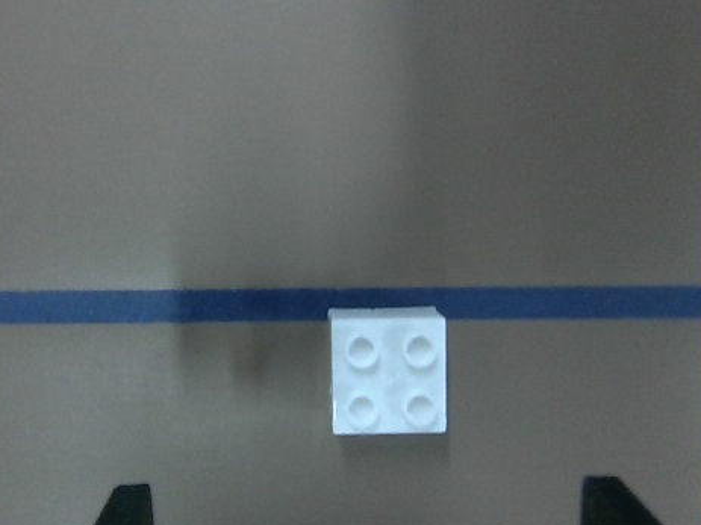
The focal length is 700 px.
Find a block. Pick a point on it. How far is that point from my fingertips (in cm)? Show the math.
Where the fingertips would meet: at (361, 496), depth ~ 16.0 cm
Block: at (388, 348), depth ~ 19.2 cm
Forward = object depth - fingertip depth = 19.2 - 16.0 = 3.2 cm
Right of the fingertips ~ 1.0 cm
Down from the fingertips ~ -2.9 cm
Total distance = sqrt(forward**2 + right**2 + down**2) = sqrt(3.2**2 + 1.0**2 + (-2.9)**2) = 4.4 cm
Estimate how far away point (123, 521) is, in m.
0.128
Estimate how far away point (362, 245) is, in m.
0.210
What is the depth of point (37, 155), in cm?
20.9
